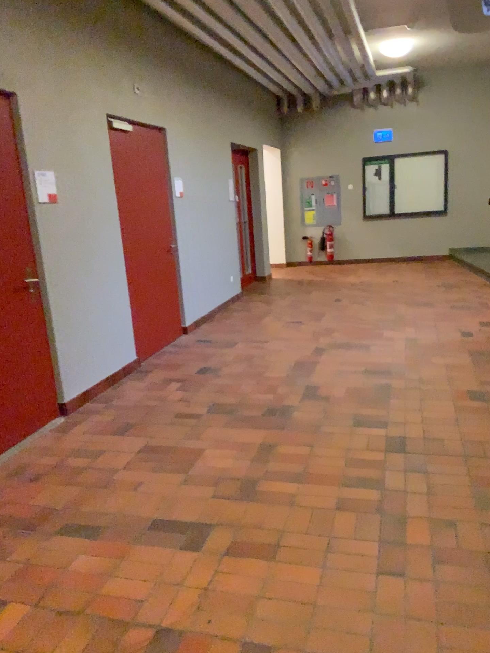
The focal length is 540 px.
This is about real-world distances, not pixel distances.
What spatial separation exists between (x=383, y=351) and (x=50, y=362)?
2744 millimetres

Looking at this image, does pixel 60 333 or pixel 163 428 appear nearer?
pixel 163 428

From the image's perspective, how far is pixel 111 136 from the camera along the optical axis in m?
4.60

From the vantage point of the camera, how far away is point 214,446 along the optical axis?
3.22 metres

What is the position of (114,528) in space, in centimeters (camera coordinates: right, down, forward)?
(-59, 91, 245)

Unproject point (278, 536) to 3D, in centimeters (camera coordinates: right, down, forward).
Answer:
(14, 89, 232)

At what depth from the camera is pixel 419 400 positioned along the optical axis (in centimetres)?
366

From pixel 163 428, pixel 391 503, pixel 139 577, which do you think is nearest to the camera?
pixel 139 577

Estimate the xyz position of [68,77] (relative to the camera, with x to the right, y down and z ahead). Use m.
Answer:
(-1.30, -1.83, 3.99)

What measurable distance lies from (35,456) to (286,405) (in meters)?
1.63

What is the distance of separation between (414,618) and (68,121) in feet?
12.4

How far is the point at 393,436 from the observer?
317cm

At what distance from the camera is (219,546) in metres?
2.28

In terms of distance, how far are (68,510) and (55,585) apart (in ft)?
1.75

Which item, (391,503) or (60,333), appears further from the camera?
(60,333)

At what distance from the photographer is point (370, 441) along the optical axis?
313 cm

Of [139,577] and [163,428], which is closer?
[139,577]

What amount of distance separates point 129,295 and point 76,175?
4.08 ft

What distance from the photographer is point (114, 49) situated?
4622 mm

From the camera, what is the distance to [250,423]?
3.51 metres

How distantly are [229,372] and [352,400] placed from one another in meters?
1.17

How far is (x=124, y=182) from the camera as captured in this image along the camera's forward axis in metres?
4.85

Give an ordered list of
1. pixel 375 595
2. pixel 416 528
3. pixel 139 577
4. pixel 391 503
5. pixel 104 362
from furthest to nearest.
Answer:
pixel 104 362, pixel 391 503, pixel 416 528, pixel 139 577, pixel 375 595
